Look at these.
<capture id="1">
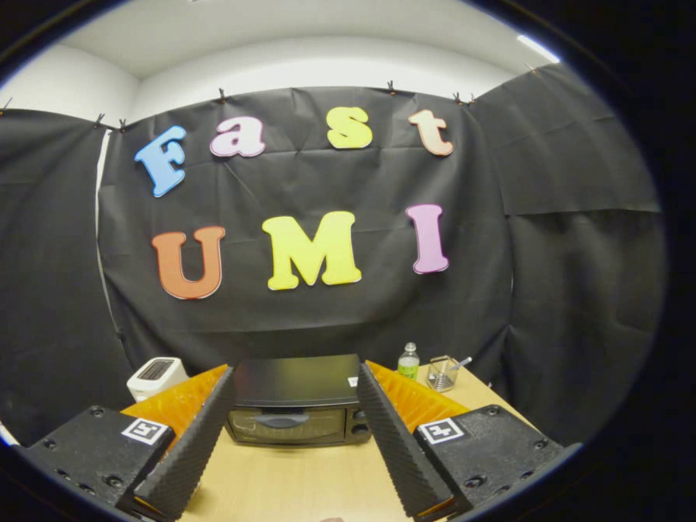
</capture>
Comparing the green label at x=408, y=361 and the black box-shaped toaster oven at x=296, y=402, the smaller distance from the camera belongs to the black box-shaped toaster oven.
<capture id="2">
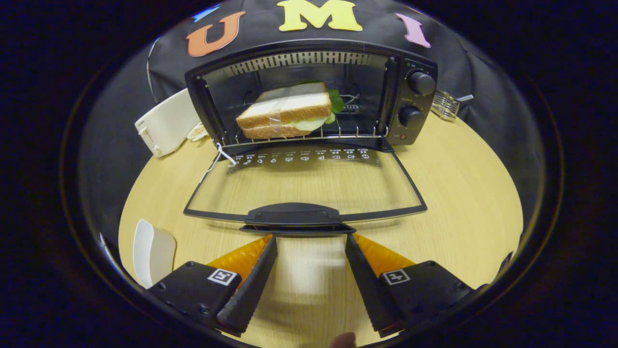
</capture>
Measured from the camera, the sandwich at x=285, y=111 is 14.6 cm away.
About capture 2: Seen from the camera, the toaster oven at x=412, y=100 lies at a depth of 15.4 cm.
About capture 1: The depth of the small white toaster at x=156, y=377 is 48.0 cm.
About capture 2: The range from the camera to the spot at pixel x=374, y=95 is 19.3 cm.
